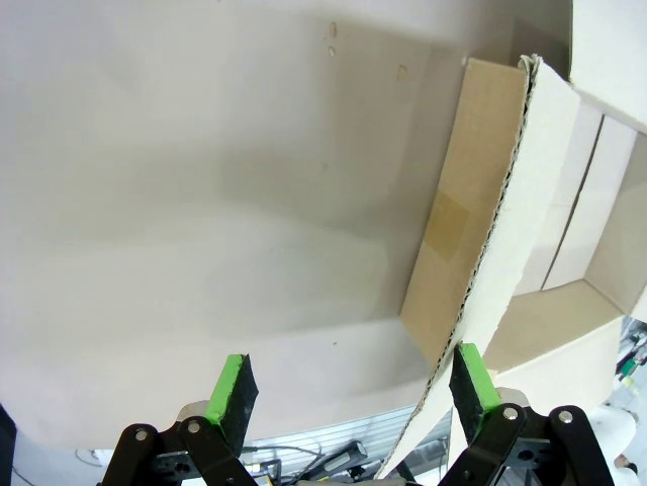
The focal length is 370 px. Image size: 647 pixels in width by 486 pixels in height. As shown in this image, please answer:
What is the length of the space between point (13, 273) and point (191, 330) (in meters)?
0.151

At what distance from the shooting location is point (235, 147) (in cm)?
23.0

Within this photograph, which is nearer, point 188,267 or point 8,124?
point 8,124

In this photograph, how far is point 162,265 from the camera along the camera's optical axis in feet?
0.817

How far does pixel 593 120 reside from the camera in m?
0.273

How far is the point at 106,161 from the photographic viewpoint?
7.73 inches

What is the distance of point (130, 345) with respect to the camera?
0.267 m

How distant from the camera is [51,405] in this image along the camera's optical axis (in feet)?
0.825

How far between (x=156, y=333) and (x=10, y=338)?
0.126 metres

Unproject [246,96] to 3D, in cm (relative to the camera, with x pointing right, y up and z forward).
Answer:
(-4.4, 9.7, 21.5)

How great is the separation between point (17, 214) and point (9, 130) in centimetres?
5.5

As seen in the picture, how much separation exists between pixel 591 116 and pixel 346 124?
0.254 m

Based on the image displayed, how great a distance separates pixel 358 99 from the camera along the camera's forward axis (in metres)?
0.238

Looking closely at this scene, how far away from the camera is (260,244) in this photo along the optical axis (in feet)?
0.901

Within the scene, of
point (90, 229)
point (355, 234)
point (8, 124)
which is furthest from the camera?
point (355, 234)

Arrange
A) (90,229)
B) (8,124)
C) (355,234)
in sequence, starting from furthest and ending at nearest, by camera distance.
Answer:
(355,234), (90,229), (8,124)

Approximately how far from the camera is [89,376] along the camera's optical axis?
0.260 metres

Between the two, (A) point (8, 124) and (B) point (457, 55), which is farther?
(B) point (457, 55)

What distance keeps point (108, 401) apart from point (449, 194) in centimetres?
34.2

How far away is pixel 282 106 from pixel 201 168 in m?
0.066

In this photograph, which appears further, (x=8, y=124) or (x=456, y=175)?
(x=456, y=175)

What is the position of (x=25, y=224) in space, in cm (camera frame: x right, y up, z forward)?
(-18.7, 1.7, 18.5)

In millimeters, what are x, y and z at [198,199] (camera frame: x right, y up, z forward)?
(-79, 35, 239)
